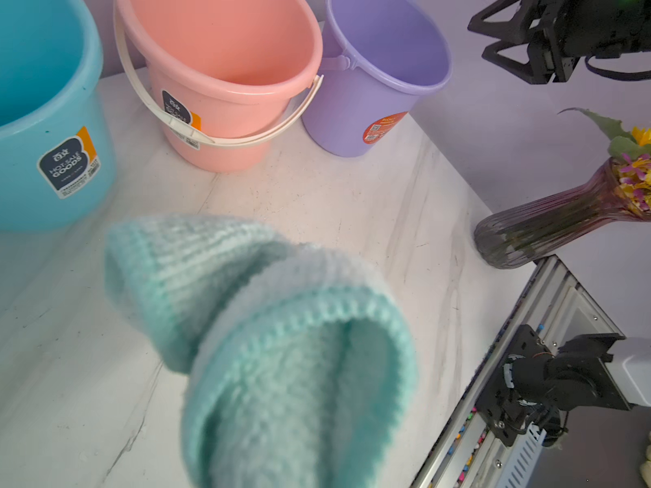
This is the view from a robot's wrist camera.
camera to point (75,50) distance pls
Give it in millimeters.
238 mm.
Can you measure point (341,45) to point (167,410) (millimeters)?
464 mm.
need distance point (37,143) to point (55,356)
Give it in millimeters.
214 mm.
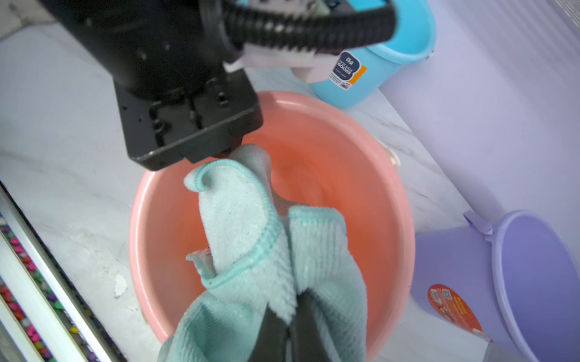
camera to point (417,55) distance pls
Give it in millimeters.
343 mm.
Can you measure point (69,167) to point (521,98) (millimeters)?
802 mm.
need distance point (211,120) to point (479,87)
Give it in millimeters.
583 mm.
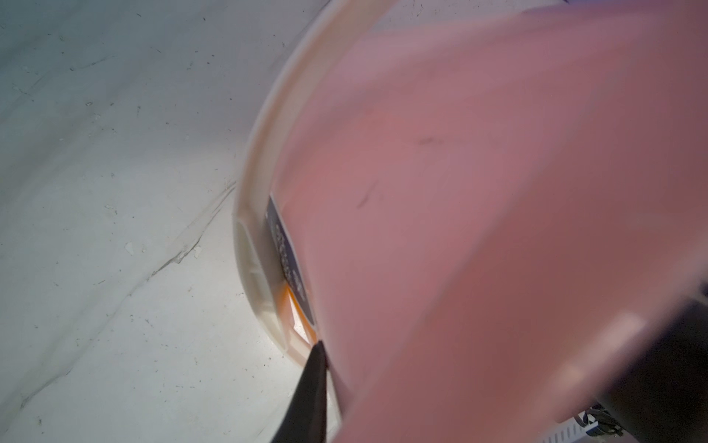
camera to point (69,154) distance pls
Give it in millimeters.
207 mm.
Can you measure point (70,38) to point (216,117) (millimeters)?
117 mm.
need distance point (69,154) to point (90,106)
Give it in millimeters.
42 mm.
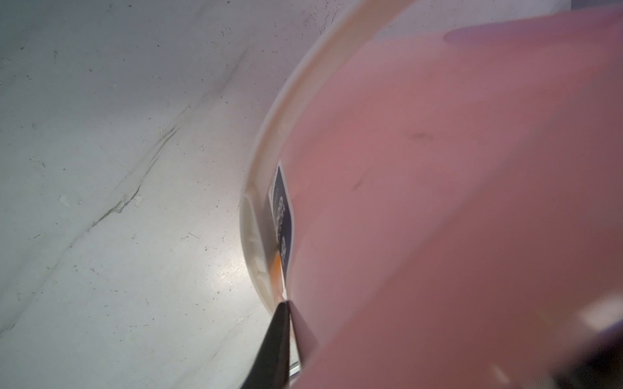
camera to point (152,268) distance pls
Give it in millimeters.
231 mm.
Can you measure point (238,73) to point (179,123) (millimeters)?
76 mm.
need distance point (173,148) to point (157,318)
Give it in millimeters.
177 mm.
